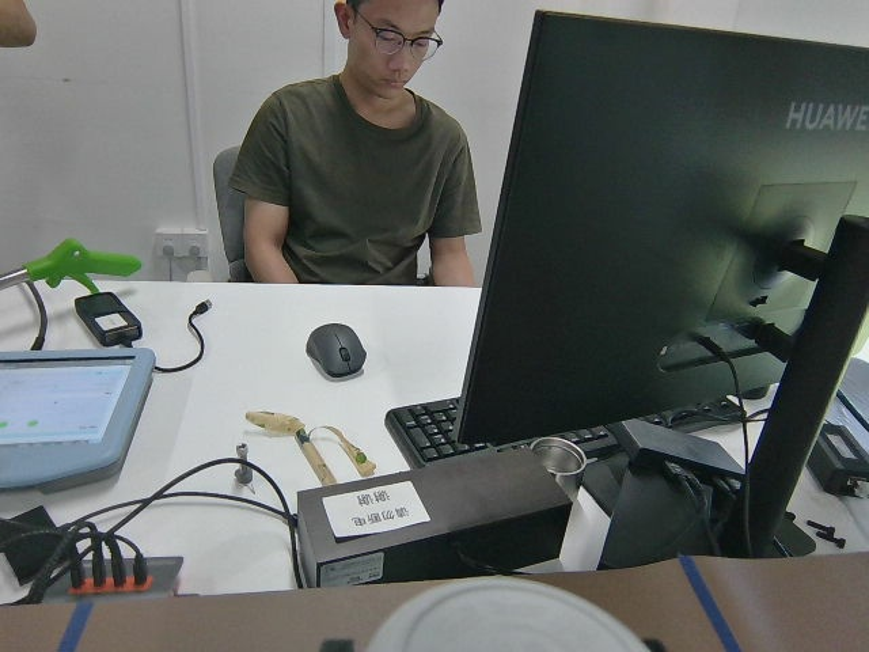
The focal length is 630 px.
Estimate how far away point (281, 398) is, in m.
0.759
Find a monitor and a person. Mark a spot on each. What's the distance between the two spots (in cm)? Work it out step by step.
Monitor: at (679, 230), depth ≈ 45.8 cm
Person: at (360, 178), depth ≈ 126.3 cm
Offset in the image plane ≈ 39.9 cm
Depth offset = 126.3 - 45.8 = 80.5 cm
Distance = √(offset in the image plane² + depth offset²) = √(39.9² + 80.5²) = 89.8 cm
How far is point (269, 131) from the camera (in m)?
1.207
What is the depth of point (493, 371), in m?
0.470
